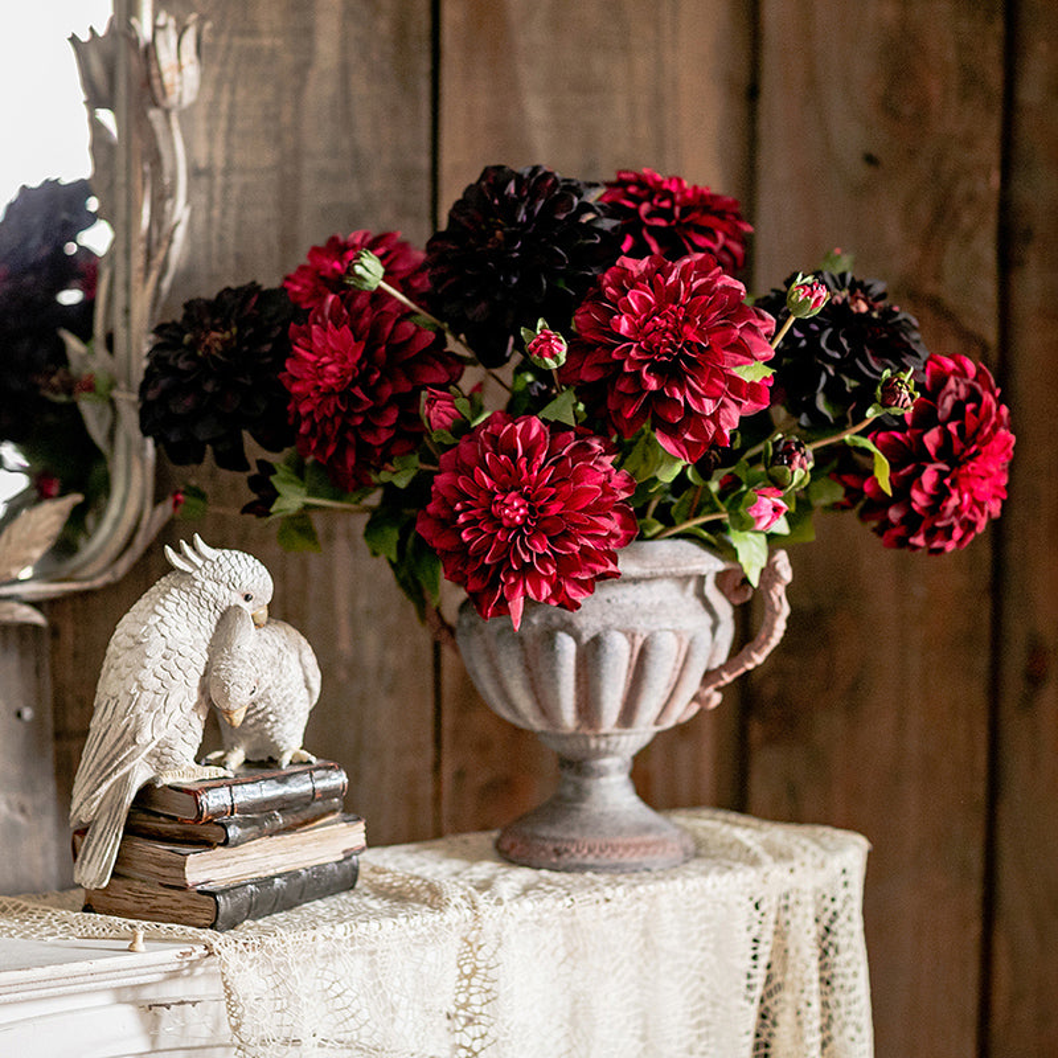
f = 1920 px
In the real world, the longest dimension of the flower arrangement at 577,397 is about 481 millimetres.
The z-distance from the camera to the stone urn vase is 1101 millimetres.
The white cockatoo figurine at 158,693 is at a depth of 1020 millimetres.
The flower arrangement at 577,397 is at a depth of 1035 millimetres.
